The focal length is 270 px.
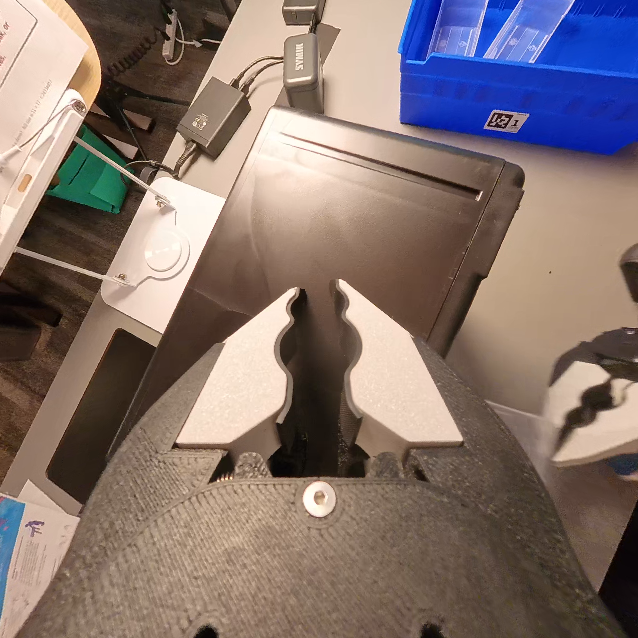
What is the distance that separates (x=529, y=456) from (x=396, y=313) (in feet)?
1.01

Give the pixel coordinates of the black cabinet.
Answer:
(362, 224)

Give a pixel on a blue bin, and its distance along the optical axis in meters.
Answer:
(517, 86), 0.282 meters

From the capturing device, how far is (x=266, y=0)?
0.44 metres

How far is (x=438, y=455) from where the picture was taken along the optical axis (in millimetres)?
61

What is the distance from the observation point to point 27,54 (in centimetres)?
24.3

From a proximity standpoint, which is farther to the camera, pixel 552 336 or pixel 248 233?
pixel 552 336

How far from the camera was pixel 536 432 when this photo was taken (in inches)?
12.32

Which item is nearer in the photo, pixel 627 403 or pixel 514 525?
pixel 514 525

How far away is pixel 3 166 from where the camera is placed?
0.26 meters

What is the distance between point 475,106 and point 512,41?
0.15 metres

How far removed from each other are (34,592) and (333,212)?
2.205 feet

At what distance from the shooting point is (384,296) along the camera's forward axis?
151 millimetres

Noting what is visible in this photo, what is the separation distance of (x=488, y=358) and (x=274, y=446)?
0.34 metres

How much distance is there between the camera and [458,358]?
0.34 metres

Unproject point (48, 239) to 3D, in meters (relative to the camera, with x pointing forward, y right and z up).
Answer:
(1.584, -1.602, 0.471)

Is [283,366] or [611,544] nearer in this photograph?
[283,366]

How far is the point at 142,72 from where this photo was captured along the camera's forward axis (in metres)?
1.61

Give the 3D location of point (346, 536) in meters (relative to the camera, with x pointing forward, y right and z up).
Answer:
(0.046, 0.005, -0.037)
